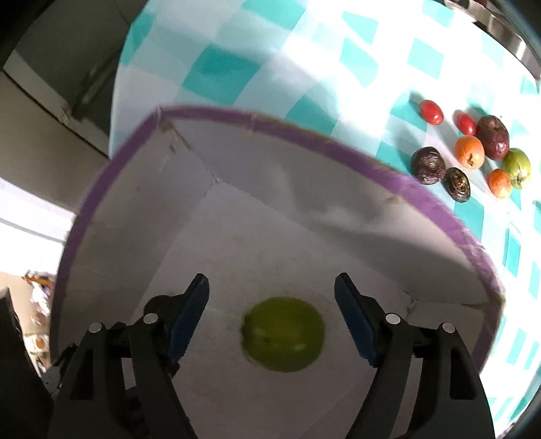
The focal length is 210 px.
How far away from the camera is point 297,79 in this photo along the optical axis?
0.604 ft

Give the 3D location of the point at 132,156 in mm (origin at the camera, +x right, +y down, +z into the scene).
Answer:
(-102, -50, 123)

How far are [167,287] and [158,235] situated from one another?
0.203 ft

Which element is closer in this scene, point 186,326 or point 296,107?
point 186,326

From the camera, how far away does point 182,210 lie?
198 mm

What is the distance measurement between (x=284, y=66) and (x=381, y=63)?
6.09 inches

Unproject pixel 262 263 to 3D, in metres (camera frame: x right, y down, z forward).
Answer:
(-0.008, 0.037, 0.199)

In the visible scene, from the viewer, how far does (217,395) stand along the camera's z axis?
165mm

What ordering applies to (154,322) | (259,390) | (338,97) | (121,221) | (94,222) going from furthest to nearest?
(338,97)
(259,390)
(121,221)
(94,222)
(154,322)

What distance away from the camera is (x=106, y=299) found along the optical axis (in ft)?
0.487

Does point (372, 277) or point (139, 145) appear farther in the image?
point (372, 277)

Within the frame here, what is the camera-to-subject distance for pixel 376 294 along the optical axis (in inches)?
6.78

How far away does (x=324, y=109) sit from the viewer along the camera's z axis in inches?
8.76

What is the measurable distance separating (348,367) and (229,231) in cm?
18.5

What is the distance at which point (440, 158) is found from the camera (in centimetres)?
17.5

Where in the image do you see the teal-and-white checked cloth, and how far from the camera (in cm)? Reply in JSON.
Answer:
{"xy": [236, 68], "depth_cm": 16.0}

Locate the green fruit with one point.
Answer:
[283,334]

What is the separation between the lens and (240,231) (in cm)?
21.0

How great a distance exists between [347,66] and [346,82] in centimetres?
2.2
